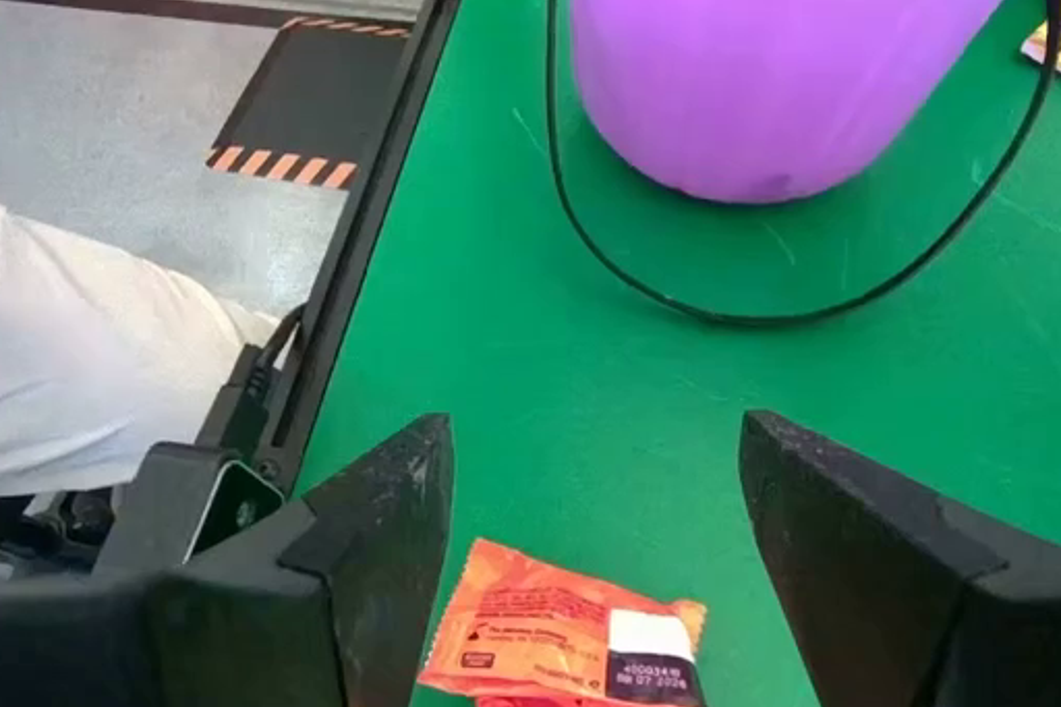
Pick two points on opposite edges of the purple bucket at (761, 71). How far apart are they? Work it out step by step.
True span ~ 13.3 cm
Edges: (579, 85), (935, 85)
Apparent span = 935 - 579 = 356 px
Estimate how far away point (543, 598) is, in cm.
20.4
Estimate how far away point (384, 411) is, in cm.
26.0
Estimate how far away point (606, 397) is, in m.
0.261
